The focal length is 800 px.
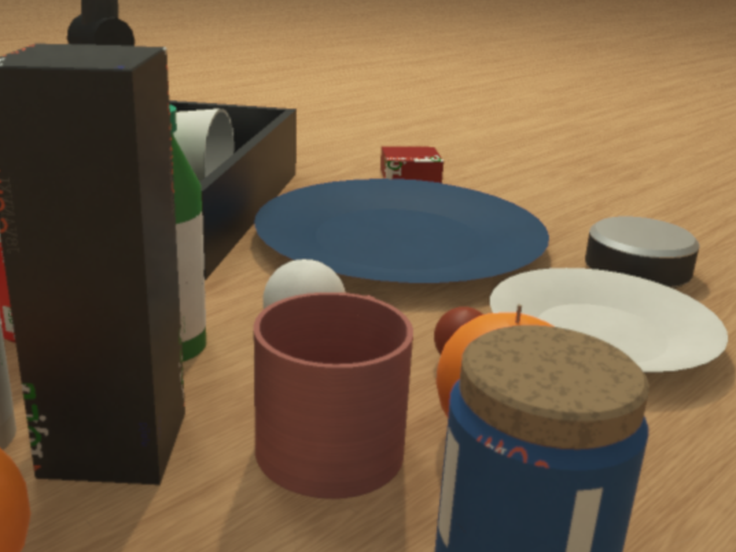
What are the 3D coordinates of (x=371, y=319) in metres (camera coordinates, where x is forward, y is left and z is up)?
(0.442, -0.002, -0.024)

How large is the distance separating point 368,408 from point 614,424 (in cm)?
13.6

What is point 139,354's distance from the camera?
37.1cm

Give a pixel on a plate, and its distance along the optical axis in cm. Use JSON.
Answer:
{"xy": [619, 315], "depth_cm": 60.2}

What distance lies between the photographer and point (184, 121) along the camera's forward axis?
2.481 feet

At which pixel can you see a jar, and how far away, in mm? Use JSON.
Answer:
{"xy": [538, 488], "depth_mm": 285}

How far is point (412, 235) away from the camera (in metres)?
0.73

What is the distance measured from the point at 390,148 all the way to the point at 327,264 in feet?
1.03

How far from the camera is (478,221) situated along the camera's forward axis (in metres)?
0.76

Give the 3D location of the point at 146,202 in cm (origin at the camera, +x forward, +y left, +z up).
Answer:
(34.9, 9.9, 3.3)

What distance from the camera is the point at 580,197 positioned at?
0.87 metres

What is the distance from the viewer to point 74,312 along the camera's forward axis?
362mm

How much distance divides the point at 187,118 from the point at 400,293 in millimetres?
290

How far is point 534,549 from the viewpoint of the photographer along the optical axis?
29.6cm

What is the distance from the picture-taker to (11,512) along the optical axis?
315mm
